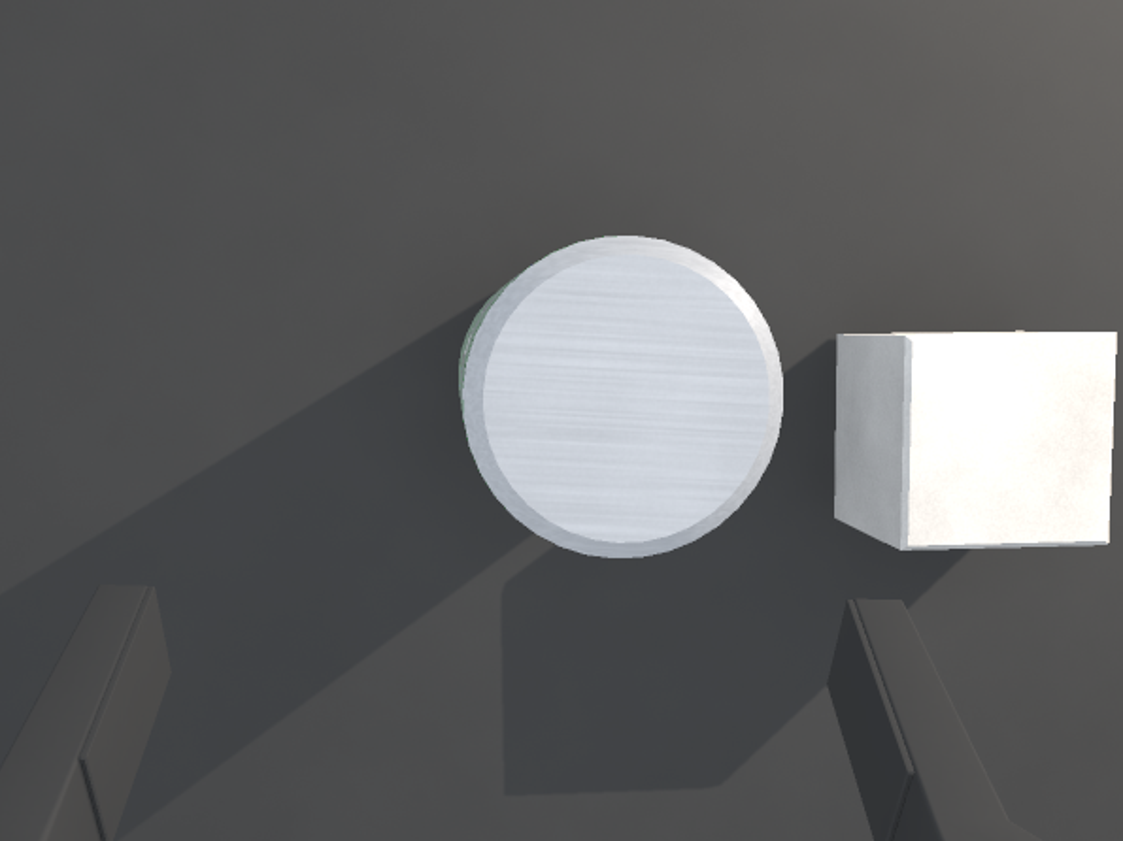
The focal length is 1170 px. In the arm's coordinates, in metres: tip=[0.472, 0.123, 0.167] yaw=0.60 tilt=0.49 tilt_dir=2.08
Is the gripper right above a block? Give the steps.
Block: pixel (974, 438)
Spot straight below the gripper: (473, 470)
Gap right in the image ≈ 0.130 m
Gap up in the image ≈ 0.016 m
Image right, in the arm's axes = (cos(yaw), sin(yaw)) = (cos(0.60), sin(0.60)) = (0.825, 0.565)
Image up, in the arm's axes = (-sin(yaw), cos(yaw)) = (-0.565, 0.825)
Move = gap right × image right + gap up × image up = 0.130 × (0.825, 0.565) + 0.016 × (-0.565, 0.825) = (0.098, 0.087) m
Target = tip + move = (0.472, 0.123) + (0.098, 0.087) = (0.570, 0.210) m
Distance to move = √(0.098² + 0.087²) = 0.131 m
Lined up (within 0.02 m)? 0.131 ≥ 0.02, so no
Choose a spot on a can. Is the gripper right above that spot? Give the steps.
Can: pixel (621, 396)
Spot straight below the gripper: (473, 470)
Gap right in the image ≈ 0.027 m
Gap up in the image ≈ 0.030 m
Image right, in the arm's axes = (cos(yaw), sin(yaw)) = (cos(0.60), sin(0.60)) = (0.825, 0.565)
Image up, in the arm's axes = (-sin(yaw), cos(yaw)) = (-0.565, 0.825)
Move = gap right × image right + gap up × image up = 0.027 × (0.825, 0.565) + 0.030 × (-0.565, 0.825) = (0.005, 0.040) m
Target = tip + move = (0.472, 0.123) + (0.005, 0.040) = (0.477, 0.163) m
Distance to move = √(0.005² + 0.040²) = 0.040 m
Lined up (within 0.02 m)? 0.040 ≥ 0.02, so no
